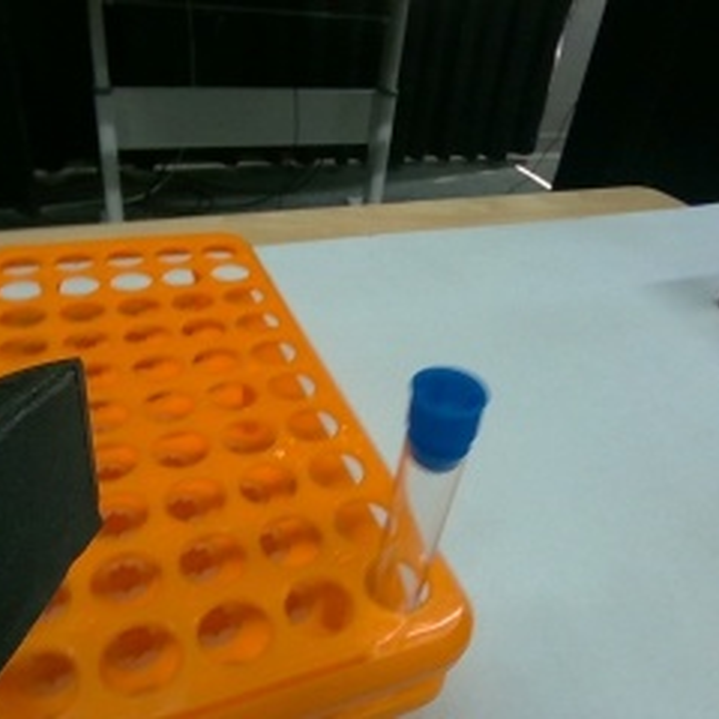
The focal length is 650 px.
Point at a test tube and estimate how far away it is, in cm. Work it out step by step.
Pixel: (450, 396)
Edge pixels: (395, 482), (454, 495)
Size in pixels = √((454 − 395)² + (495 − 482)²) = 60 px
Real size ≈ 1.4 cm
Distance from the camera = focal length × real size / size in pixels = 650 × 1.4 / 60 = 15.2 cm
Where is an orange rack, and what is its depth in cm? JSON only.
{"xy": [211, 621], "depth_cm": 16.5}
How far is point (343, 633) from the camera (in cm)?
16.4
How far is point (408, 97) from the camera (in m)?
2.305
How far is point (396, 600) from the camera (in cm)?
16.9
